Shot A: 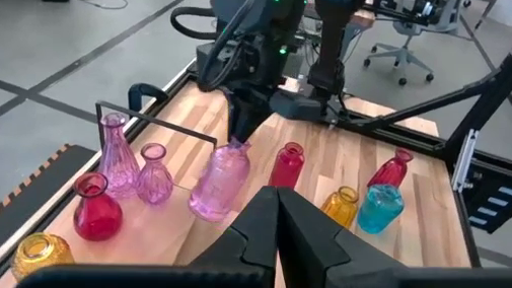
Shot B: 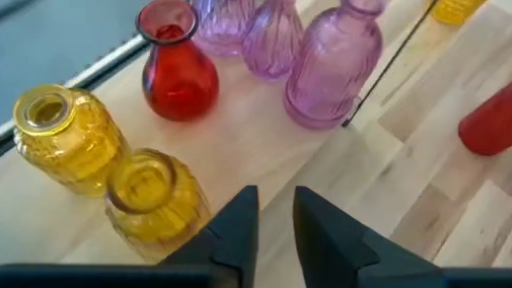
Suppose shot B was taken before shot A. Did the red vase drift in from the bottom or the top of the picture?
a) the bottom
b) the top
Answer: b
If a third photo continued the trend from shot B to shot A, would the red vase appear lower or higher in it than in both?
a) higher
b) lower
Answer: b
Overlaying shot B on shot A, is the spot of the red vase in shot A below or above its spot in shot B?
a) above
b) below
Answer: b
